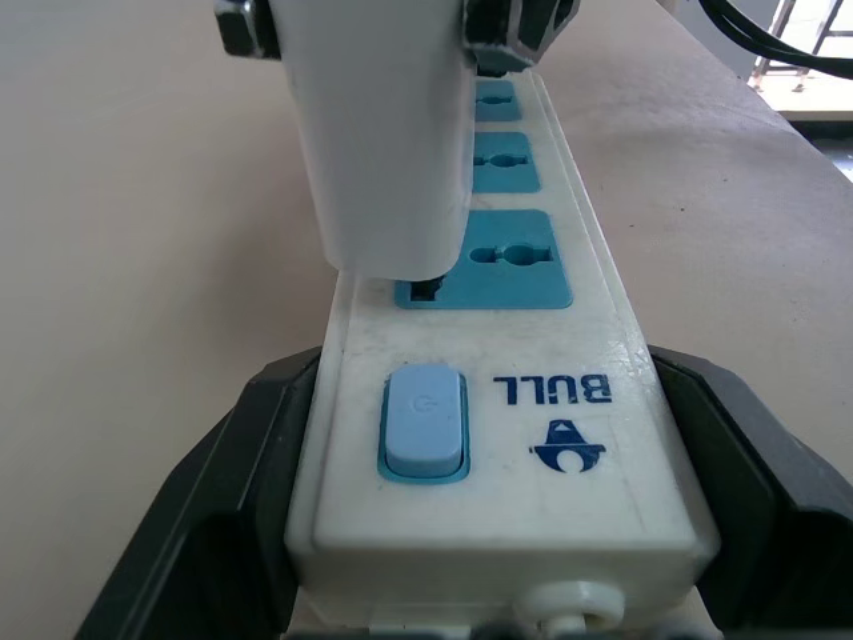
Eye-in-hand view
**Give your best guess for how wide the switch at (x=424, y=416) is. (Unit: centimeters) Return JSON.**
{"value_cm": 1.1}

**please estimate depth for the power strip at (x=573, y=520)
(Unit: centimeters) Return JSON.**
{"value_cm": 6.7}

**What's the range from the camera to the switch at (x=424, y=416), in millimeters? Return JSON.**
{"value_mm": 76}

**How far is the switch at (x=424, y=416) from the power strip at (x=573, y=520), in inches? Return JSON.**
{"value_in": 1.0}

